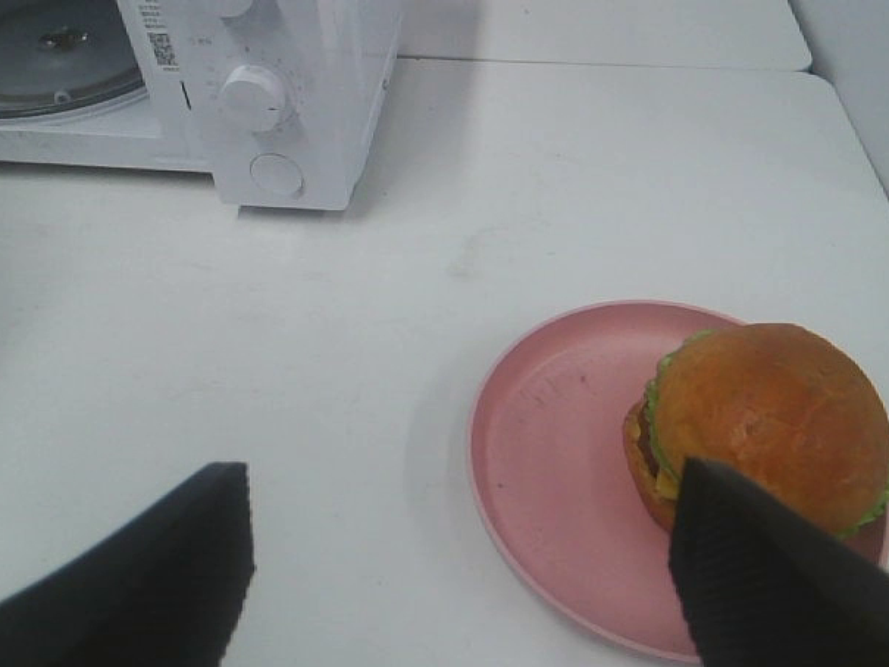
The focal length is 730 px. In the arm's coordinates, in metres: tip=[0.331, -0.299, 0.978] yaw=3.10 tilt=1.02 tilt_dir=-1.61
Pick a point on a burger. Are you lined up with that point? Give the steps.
Burger: at (770, 404)
Going straight down, the gripper lands: below the picture
Error right in the picture ≈ 0.127 m
Error up in the picture ≈ 0.105 m
Picture right, in the arm's axes = (cos(yaw), sin(yaw)) = (cos(3.10), sin(3.10)) = (-0.999, 0.042)
Picture up, in the arm's axes = (-sin(yaw), cos(yaw)) = (-0.042, -0.999)
Move = error right × picture right + error up × picture up = 0.127 × (-0.999, 0.042) + 0.105 × (-0.042, -0.999) = (-0.131, -0.100) m
Goal = tip + move = (0.331, -0.299) + (-0.131, -0.100) = (0.200, -0.399) m
Distance to move = √((-0.131)² + (-0.100)²) = 0.165 m
Lined up (within 0.02 m)? 0.165 ≥ 0.02, so no
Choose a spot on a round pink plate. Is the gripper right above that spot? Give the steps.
Round pink plate: at (557, 441)
Going straight down, the gripper lands: below the picture
Error right in the picture ≈ 0.059 m
Error up in the picture ≈ 0.150 m
Picture right, in the arm's axes = (cos(yaw), sin(yaw)) = (cos(3.10), sin(3.10)) = (-0.999, 0.042)
Picture up, in the arm's axes = (-sin(yaw), cos(yaw)) = (-0.042, -0.999)
Move = error right × picture right + error up × picture up = 0.059 × (-0.999, 0.042) + 0.150 × (-0.042, -0.999) = (-0.065, -0.147) m
Goal = tip + move = (0.331, -0.299) + (-0.065, -0.147) = (0.266, -0.446) m
Distance to move = √((-0.065)² + (-0.147)²) = 0.161 m
Lined up (within 0.02 m)? 0.161 ≥ 0.02, so no
